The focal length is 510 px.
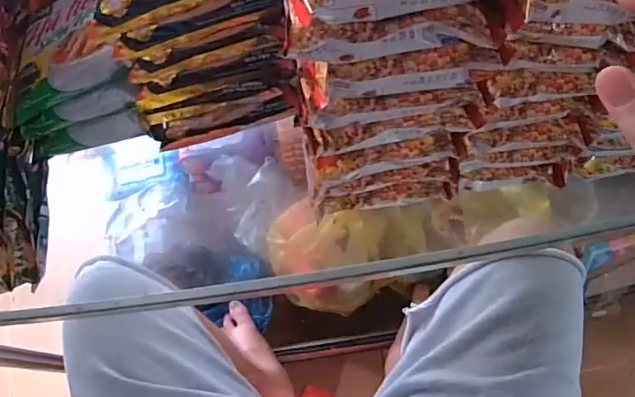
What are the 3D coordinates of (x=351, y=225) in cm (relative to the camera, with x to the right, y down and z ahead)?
(5.8, 4.6, 87.1)

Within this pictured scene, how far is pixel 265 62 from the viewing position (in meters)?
0.431

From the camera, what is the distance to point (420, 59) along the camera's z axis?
307 mm

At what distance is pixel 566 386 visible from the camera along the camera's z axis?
1.512 ft

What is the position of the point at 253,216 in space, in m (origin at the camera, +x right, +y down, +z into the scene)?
(-0.120, 0.033, 0.956)

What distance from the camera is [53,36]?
17.41 inches

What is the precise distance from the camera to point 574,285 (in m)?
0.517

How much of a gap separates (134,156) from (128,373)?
2.134ft

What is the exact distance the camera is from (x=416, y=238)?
923 millimetres

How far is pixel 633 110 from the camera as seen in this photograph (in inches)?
7.16

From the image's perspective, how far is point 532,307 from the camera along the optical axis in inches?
18.87

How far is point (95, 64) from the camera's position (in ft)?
1.370

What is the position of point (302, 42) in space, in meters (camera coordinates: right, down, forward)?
(-0.008, -0.085, 0.268)
